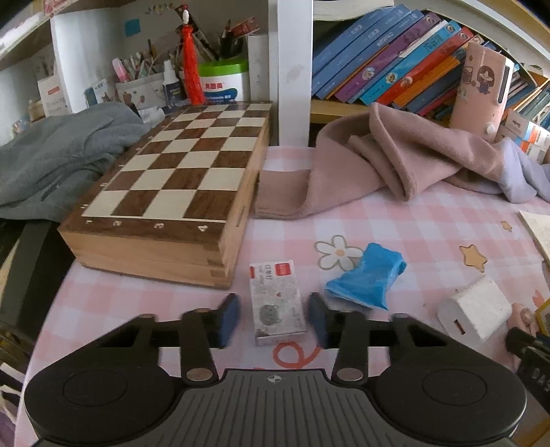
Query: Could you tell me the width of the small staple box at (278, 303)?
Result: ~3.1 centimetres.
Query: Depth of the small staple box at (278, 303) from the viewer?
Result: ~15.5 centimetres.
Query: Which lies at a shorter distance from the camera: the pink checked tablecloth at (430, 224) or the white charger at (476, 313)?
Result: The white charger.
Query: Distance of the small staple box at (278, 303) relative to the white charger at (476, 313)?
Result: ~13.7 centimetres.
